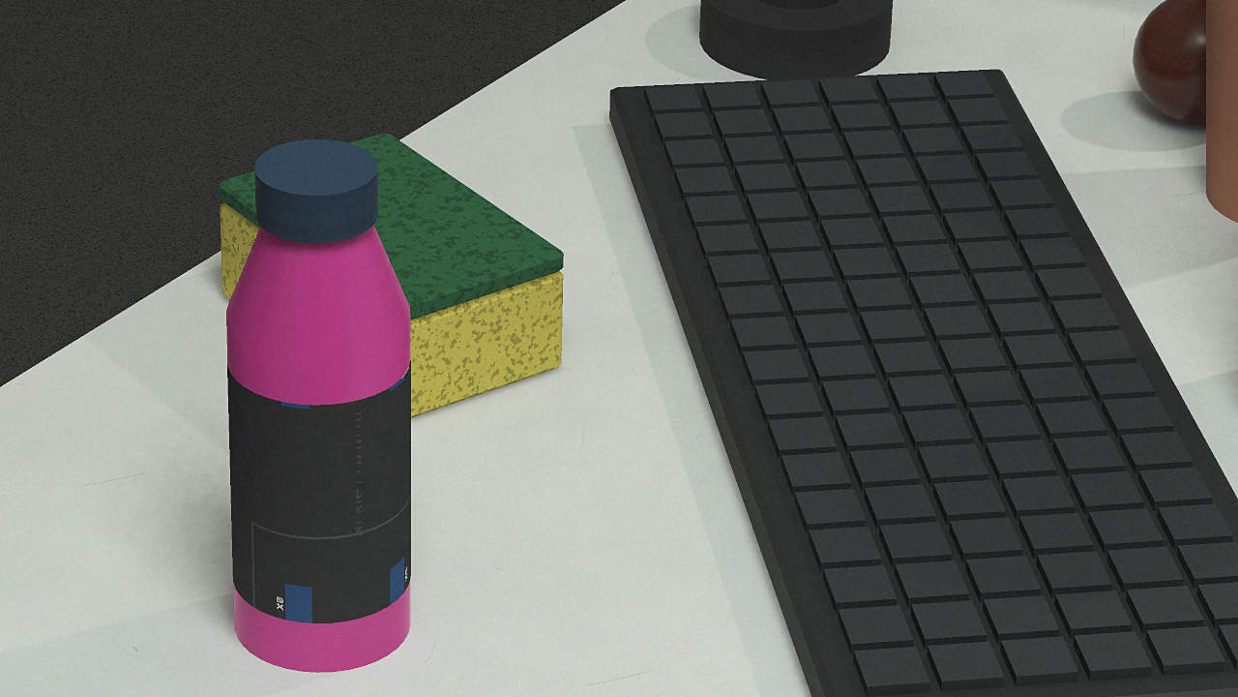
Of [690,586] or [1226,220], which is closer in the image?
[690,586]

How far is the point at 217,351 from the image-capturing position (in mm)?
1169

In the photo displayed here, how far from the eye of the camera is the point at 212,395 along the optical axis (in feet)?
3.766

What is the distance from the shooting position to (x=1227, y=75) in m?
1.232

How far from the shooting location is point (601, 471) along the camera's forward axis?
111.7 cm

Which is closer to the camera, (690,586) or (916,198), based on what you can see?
(690,586)

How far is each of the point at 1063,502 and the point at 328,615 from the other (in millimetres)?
202

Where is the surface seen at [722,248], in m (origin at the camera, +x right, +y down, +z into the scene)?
(0.031, -0.030, 1.196)

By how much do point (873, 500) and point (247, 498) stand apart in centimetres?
17.3

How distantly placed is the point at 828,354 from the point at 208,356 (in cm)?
18.0

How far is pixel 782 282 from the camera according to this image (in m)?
1.181

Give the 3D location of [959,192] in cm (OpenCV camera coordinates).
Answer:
(10.4, -4.8, 123.2)

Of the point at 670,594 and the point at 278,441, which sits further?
the point at 670,594

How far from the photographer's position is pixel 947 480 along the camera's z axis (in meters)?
1.087

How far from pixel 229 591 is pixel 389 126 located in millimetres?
2053

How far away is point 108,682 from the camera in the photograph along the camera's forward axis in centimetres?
102.2

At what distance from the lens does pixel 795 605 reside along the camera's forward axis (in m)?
1.038

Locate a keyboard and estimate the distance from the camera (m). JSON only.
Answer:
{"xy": [934, 392], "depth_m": 1.126}
